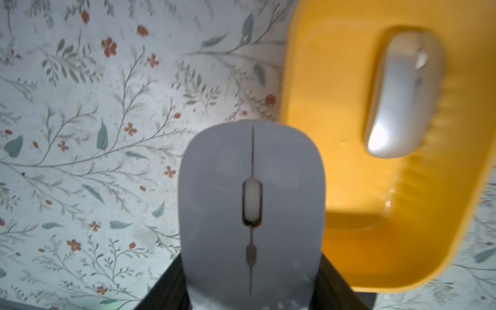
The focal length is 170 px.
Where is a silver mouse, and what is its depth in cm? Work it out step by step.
Location: (412, 62)
Edge pixels: (374, 88), (437, 101)
Apparent span = √((437 - 374)² + (101 - 88)²) = 64 px
Real span ≈ 5.5 cm
Depth = focal length × real span / apparent span = 170 × 5.5 / 64 = 14.6 cm
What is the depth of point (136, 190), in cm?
21.8
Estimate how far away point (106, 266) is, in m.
0.249
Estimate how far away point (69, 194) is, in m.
0.221
